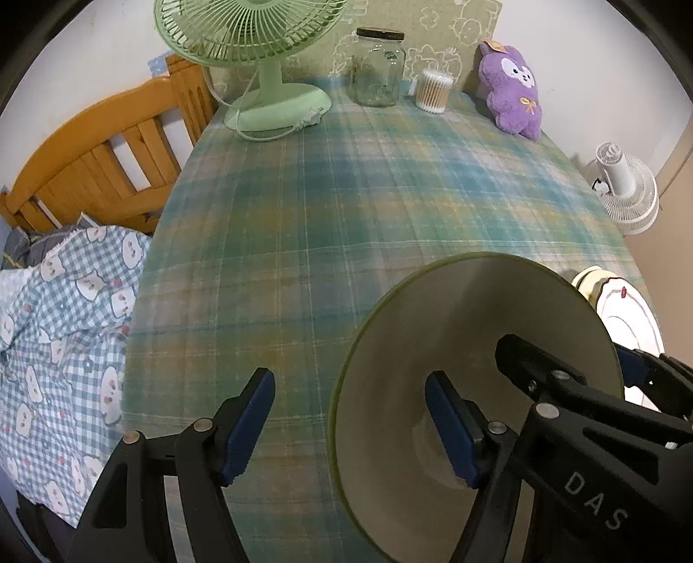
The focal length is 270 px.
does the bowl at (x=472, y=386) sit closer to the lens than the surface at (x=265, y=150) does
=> yes
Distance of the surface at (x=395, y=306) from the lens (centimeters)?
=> 9.3 cm
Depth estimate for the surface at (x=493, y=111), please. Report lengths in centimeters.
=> 35.1 cm
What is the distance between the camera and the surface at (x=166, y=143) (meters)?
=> 0.413 m
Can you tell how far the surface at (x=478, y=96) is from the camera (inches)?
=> 16.2 in
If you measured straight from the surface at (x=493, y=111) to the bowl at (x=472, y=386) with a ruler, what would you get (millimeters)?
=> 507 mm
